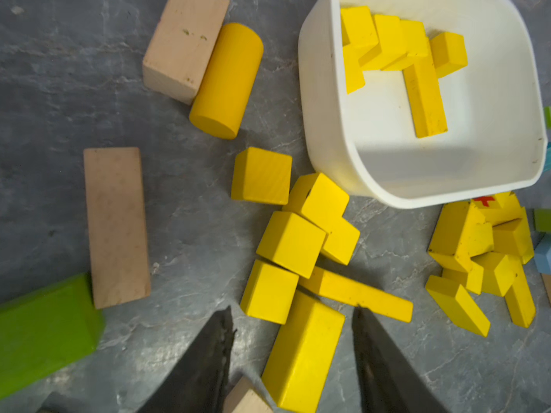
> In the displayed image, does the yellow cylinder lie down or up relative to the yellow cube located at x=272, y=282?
up
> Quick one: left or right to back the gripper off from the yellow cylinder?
right
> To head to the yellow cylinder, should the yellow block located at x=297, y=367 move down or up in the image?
up
